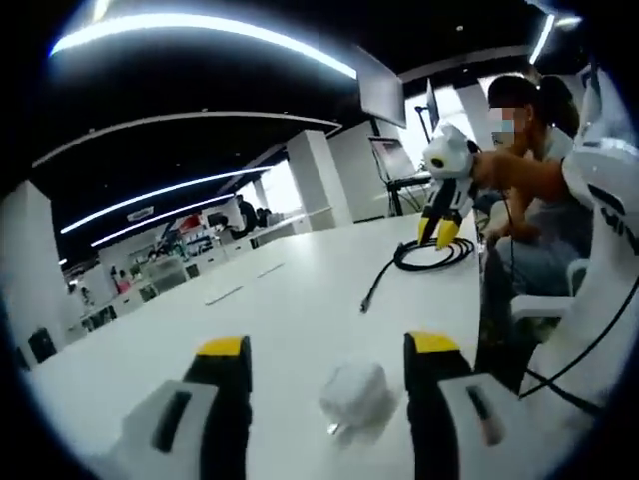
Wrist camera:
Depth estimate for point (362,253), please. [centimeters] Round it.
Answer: ~54 cm
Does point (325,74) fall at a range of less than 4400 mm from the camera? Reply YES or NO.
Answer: YES
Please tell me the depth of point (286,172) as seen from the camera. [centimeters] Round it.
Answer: ~559 cm
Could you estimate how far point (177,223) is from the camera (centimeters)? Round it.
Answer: ~490 cm
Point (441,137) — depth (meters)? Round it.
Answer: ~0.27 m
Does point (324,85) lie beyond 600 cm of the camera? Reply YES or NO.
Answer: NO
